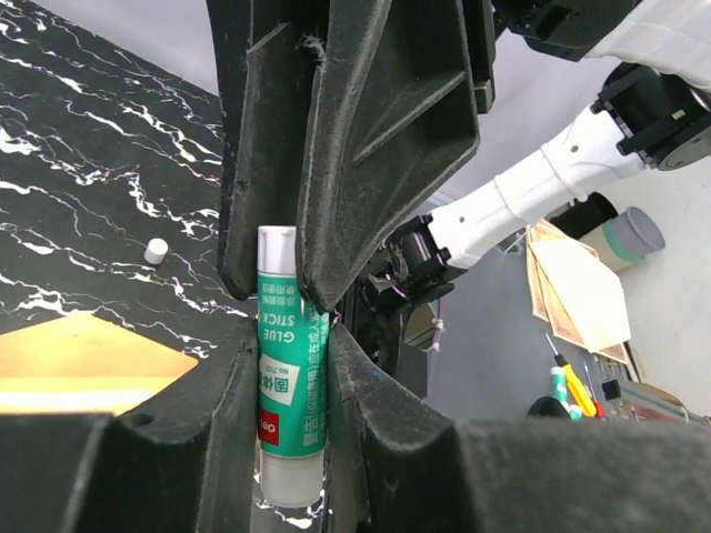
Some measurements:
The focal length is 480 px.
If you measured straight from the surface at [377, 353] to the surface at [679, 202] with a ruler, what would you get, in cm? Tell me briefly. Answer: As the crow flies, the surface at [377, 353] to the surface at [679, 202] is 259.5 centimetres.
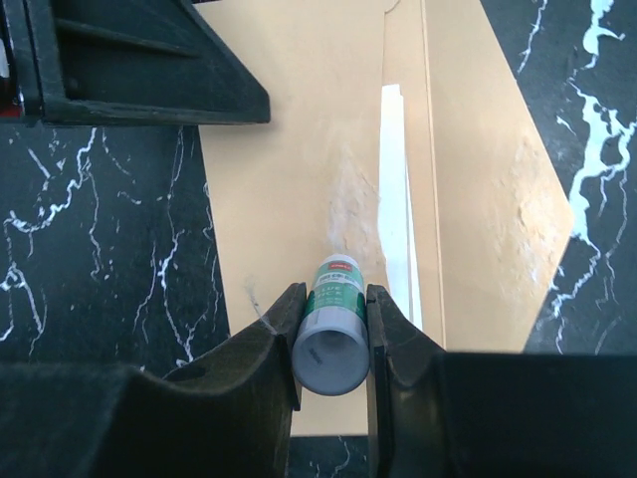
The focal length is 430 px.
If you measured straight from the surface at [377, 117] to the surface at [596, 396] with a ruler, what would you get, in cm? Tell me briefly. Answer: As the crow flies, the surface at [377, 117] to the surface at [596, 396] is 17.9 centimetres.
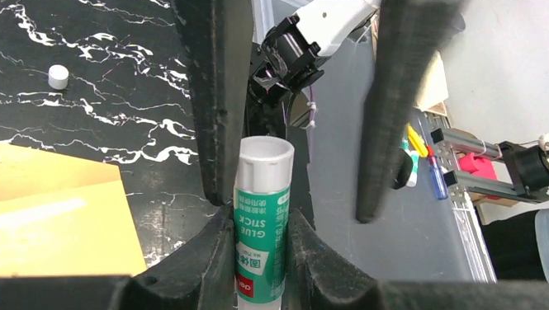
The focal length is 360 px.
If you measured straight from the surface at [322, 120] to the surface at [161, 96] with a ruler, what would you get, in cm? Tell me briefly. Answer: As the crow flies, the surface at [322, 120] to the surface at [161, 96] is 29.1 centimetres.
